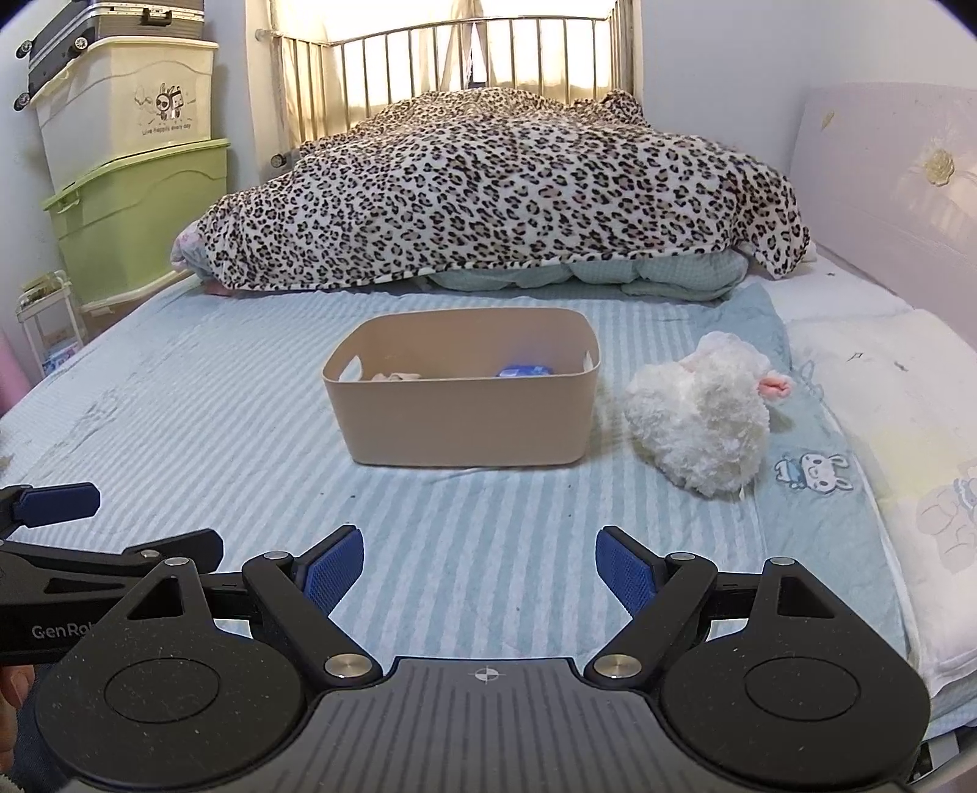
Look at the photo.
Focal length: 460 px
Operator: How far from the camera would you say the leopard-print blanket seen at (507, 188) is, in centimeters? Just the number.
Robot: 80.4
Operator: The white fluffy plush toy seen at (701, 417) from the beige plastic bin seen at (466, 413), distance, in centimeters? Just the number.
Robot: 23.4
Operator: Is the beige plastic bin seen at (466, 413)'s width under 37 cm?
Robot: Yes.
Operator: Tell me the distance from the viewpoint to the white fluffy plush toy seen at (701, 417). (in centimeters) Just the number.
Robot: 41.5
